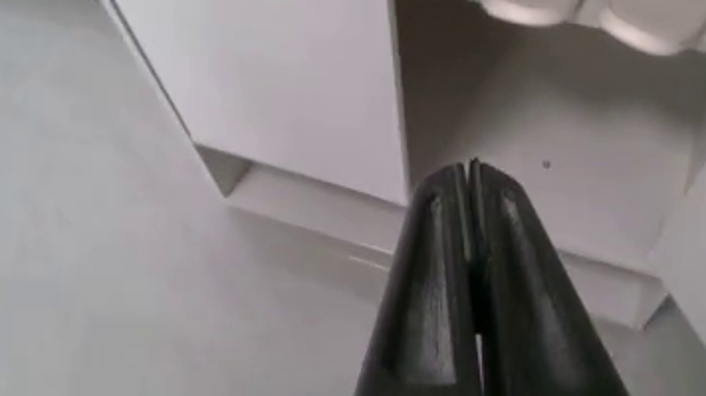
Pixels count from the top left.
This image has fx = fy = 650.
measured depth of the spot at <137, 171>: 96.5 cm.
camera range to the spot at <348, 355>: 77.4 cm.
the spot at <623, 317> vs the spot at <104, 252> farther: The spot at <104, 252>.
